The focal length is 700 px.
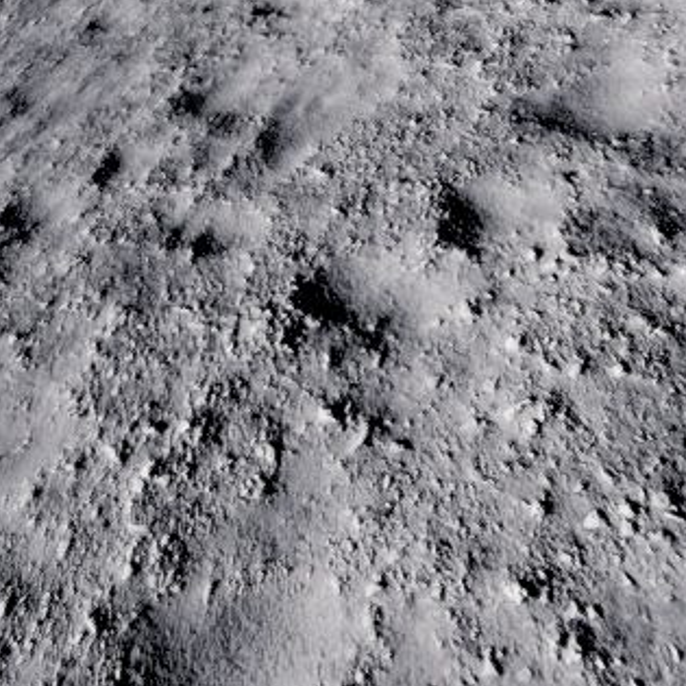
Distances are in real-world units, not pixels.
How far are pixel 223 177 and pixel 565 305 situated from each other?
11.2 feet

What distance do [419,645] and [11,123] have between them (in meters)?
8.66

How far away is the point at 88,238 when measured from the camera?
605 centimetres

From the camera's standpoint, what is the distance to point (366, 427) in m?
3.65

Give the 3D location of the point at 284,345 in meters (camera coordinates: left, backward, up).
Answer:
(0.35, -4.27, 0.02)

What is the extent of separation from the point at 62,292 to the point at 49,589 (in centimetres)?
257

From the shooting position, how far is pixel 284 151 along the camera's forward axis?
5.85 metres

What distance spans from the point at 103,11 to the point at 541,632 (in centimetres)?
1201

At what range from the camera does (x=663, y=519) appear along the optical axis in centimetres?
285

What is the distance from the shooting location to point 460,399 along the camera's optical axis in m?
3.55

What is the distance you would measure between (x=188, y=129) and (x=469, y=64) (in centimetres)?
293

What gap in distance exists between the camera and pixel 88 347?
496cm

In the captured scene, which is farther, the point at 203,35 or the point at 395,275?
the point at 203,35

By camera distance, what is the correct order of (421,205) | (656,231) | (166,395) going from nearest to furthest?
(656,231) → (166,395) → (421,205)

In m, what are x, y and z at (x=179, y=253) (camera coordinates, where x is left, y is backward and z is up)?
(1.25, -5.37, 0.72)

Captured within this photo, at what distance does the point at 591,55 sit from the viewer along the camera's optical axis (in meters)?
5.11

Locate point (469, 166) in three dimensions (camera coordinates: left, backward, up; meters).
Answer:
(-0.90, -4.77, 1.26)

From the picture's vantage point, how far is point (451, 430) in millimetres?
3461

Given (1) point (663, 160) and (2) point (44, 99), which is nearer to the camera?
(1) point (663, 160)

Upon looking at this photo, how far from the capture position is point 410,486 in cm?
335

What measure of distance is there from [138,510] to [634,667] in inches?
96.0

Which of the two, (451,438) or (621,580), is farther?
(451,438)

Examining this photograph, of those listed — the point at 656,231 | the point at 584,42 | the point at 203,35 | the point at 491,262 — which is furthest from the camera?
the point at 203,35
